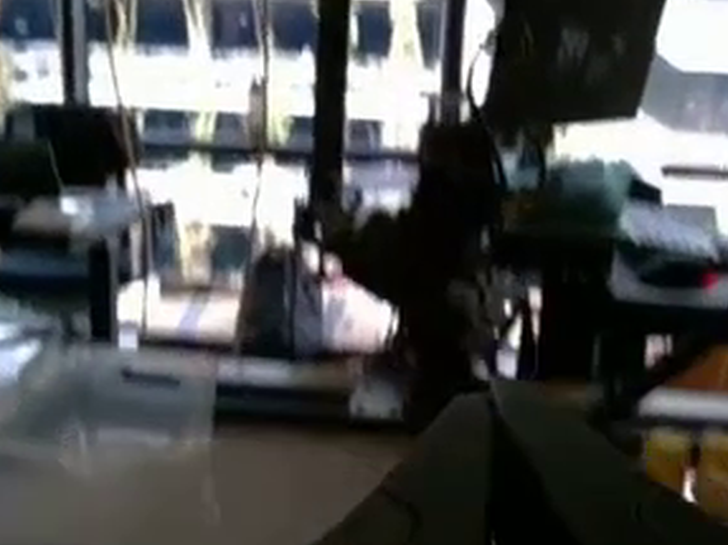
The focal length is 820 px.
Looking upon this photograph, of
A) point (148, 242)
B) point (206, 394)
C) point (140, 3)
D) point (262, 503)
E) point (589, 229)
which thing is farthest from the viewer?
point (140, 3)

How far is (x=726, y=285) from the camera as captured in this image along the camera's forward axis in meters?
1.178

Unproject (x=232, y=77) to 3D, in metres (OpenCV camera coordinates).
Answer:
(-0.546, -0.810, 3.436)

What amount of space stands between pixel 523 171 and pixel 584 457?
3.731 feet

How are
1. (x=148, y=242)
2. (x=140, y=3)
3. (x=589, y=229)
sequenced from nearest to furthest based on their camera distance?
(x=589, y=229) < (x=148, y=242) < (x=140, y=3)

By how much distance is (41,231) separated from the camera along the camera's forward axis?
208.9 cm

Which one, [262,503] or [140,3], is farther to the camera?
[140,3]

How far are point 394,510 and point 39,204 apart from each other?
2.357 meters

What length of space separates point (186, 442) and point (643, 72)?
114.9 centimetres

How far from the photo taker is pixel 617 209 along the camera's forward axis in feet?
3.972

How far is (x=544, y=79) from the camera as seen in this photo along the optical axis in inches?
46.05

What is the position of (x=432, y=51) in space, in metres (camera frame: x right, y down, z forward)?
(0.251, -0.804, 2.997)

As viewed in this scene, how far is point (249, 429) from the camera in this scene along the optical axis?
2.514 feet

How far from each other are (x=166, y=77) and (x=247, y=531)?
3.118m

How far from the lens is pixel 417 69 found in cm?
301.2

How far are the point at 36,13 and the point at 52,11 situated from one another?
67mm

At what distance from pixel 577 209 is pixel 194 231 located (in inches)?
103.10

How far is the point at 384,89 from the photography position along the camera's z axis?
303.4cm

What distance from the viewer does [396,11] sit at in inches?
116.97

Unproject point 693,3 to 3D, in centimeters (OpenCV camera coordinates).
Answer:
(130.7, -106.5, 320.6)

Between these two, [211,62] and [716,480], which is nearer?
[716,480]

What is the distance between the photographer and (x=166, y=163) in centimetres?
353.0

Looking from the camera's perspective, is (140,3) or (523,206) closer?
(523,206)
